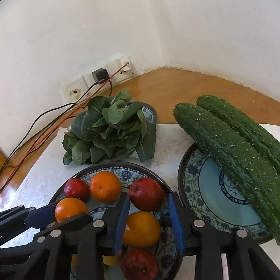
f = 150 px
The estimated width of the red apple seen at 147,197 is 3.2 centimeters.
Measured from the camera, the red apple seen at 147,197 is 11.9 centimeters away.
